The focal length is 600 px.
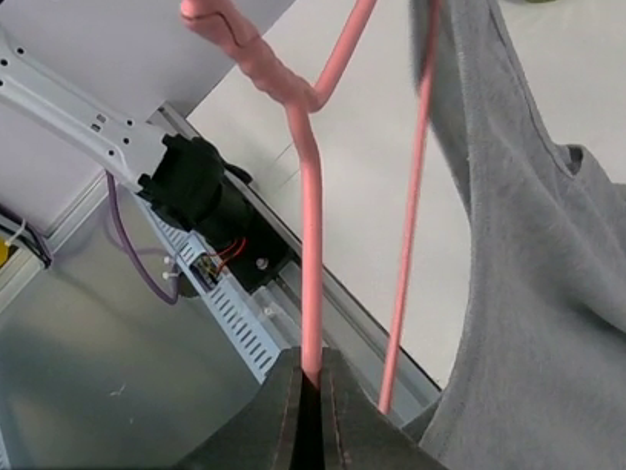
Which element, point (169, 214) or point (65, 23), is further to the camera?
point (65, 23)

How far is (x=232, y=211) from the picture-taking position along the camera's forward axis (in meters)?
0.671

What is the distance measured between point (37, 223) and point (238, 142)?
356 millimetres

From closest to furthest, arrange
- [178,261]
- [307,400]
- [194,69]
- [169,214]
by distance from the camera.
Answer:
[307,400]
[169,214]
[178,261]
[194,69]

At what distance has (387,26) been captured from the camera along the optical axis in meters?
0.761

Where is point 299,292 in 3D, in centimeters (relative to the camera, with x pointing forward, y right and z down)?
(63.2, -1.4, 6.1)

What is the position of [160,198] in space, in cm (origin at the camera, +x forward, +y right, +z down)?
(60.6, -15.3, -3.5)

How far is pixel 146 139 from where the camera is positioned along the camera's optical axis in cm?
59.8

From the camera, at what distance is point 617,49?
0.580 m

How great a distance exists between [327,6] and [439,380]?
55.3cm

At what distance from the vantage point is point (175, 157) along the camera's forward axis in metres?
0.613

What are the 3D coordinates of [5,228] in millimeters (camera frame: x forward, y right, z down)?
(866, -444, -9)

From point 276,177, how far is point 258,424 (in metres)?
0.654

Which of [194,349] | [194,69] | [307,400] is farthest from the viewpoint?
[194,69]

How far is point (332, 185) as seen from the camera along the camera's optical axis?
685 millimetres

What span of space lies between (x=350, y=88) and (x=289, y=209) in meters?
0.171

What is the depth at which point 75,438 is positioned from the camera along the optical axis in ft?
2.317

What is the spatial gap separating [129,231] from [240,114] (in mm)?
222

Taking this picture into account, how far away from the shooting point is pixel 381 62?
0.738 metres

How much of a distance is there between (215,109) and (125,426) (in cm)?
44.7

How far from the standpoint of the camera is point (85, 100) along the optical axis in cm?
56.9

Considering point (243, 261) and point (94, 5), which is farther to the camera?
point (94, 5)
